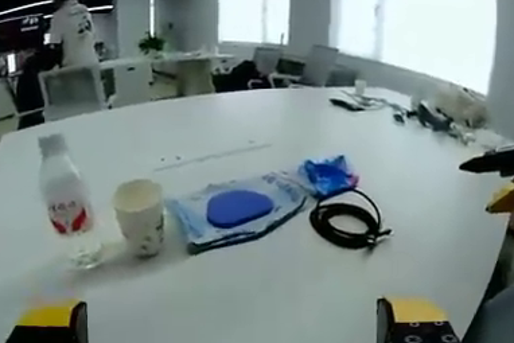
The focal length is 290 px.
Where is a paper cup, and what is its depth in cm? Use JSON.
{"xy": [140, 217], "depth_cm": 31.2}
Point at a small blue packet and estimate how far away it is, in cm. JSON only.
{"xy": [328, 175], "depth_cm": 52.9}
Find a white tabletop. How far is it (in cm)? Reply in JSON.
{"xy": [236, 336], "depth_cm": 25.6}
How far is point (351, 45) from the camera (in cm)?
241.6
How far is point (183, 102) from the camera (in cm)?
107.9
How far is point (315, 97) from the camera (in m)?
1.252
